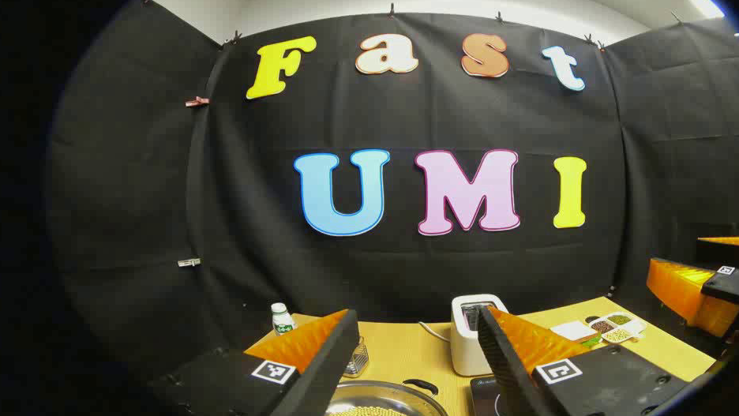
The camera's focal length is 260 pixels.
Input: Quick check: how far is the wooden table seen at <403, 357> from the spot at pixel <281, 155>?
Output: 32.7 inches
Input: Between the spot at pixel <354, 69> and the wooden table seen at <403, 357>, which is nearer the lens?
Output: the wooden table seen at <403, 357>
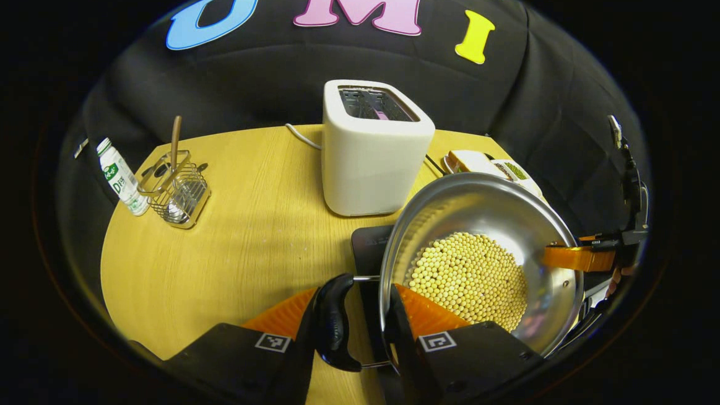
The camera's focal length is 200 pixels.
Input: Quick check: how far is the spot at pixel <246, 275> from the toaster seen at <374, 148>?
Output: 9.6 inches
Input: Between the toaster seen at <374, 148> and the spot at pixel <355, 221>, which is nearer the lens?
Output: the toaster seen at <374, 148>
